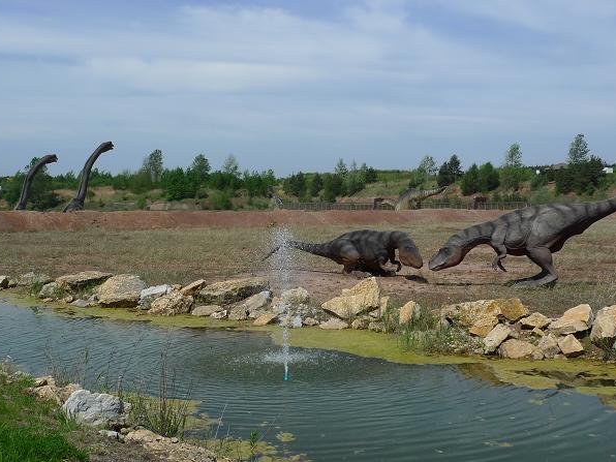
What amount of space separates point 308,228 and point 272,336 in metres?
27.4

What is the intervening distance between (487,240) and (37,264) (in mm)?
11968

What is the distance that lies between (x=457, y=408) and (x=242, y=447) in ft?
7.37

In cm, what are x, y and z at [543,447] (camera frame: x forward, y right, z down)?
(584, 196, 180)

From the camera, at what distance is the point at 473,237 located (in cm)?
1329

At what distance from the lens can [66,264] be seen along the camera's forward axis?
18.9 meters

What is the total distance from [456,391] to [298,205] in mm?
51683

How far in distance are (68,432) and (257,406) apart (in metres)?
2.16

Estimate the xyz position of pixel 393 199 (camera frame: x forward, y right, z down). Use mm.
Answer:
(70646, 8545, -3104)

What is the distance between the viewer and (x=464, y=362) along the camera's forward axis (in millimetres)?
8640

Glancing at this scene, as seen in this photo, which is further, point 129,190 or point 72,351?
point 129,190

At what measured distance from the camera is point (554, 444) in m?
5.88

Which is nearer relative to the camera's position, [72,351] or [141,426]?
[141,426]

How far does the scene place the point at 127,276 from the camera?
44.4 ft

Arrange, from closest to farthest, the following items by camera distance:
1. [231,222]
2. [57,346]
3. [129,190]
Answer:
[57,346] → [231,222] → [129,190]

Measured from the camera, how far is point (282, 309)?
11.4 meters

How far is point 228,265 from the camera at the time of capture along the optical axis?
722 inches

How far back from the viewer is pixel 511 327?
9.31m

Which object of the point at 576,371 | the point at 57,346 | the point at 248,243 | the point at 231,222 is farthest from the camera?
the point at 231,222

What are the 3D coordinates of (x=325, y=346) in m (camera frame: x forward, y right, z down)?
(9.59, 0.23, 1.57)

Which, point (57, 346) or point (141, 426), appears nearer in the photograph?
point (141, 426)

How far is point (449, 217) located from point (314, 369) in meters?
39.9

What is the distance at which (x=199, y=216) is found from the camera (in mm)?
42657
